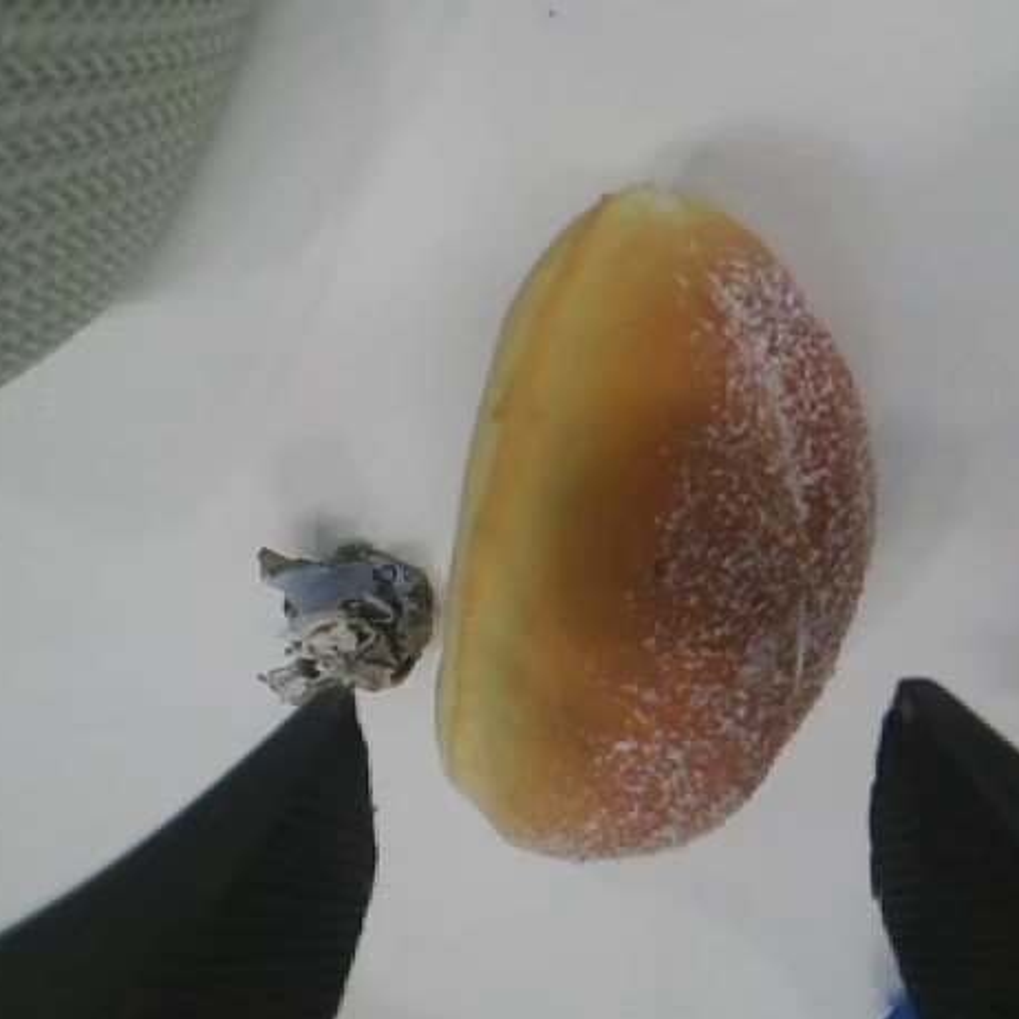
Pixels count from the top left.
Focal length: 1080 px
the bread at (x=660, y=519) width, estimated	6.0 cm
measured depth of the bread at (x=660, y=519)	14.0 cm
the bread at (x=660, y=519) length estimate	9.9 cm
